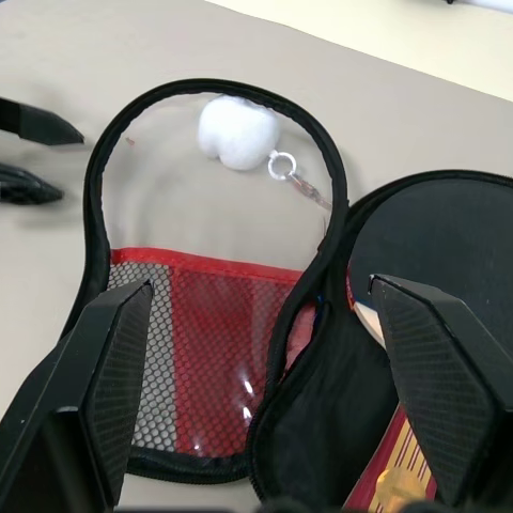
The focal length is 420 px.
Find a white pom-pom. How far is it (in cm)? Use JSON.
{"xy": [239, 130], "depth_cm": 30.6}
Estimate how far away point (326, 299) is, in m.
0.24
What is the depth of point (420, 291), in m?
0.09
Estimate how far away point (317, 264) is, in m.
0.25
